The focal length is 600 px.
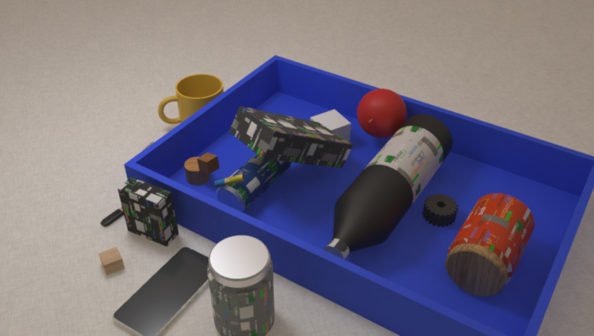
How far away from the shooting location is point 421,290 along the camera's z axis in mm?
795

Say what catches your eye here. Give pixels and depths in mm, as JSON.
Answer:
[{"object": "jar", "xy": [242, 287], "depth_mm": 665}, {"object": "plug", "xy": [112, 217], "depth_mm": 895}, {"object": "bottle", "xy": [389, 185], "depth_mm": 832}, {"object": "block", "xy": [208, 163], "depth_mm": 918}]

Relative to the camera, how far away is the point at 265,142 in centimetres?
82.7

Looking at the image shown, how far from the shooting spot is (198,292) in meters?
0.787

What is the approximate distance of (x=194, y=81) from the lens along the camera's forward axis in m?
1.085

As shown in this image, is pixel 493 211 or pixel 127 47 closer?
pixel 493 211

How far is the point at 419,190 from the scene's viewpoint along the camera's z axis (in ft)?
2.884

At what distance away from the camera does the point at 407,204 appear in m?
0.850

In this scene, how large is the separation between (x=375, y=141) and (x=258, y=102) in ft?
0.784

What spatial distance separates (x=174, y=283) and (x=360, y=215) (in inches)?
10.41

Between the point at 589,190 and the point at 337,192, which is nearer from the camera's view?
the point at 589,190

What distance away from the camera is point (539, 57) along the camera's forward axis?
4.263 feet

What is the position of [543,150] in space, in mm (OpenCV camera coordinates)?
(386, -27, 933)

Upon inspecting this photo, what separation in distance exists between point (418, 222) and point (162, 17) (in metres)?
0.872

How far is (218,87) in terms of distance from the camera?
1080mm

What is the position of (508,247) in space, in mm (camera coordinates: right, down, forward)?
(267, 100, 753)

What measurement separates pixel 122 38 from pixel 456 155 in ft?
2.622
